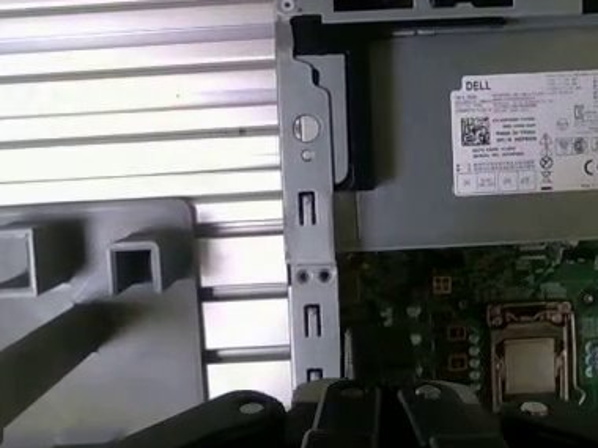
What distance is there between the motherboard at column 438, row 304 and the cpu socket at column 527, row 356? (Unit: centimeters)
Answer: about 6.1 centimeters
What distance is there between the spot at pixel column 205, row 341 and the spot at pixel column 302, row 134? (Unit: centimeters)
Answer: about 22.0 centimeters
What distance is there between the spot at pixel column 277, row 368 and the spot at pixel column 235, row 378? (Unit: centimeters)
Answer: about 2.7 centimeters
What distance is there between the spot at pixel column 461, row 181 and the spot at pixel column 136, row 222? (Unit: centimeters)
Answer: about 22.5 centimeters
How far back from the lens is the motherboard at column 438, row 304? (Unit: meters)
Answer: about 0.369 meters
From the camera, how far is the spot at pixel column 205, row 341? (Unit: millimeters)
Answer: about 393 millimeters
